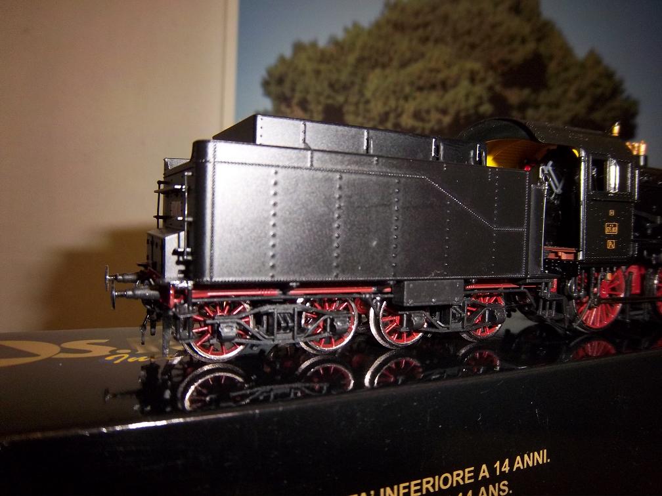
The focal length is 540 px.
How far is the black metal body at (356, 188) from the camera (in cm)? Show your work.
Edge pixels: (187, 199), (528, 199)
Actual size ≈ 7.0 cm
Apparent size = 528 − 187 = 341 px
Distance from the camera = focal length × actual size / apparent size = 540 × 7.0 / 341 = 11.1 cm
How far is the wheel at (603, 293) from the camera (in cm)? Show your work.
Edge pixels: (625, 274), (577, 328)
Actual size ≈ 1.7 cm
Apparent size = √((625 − 577)² + (328 − 274)²) = 72 px
Distance from the camera = focal length × actual size / apparent size = 540 × 1.7 / 72 = 12.8 cm
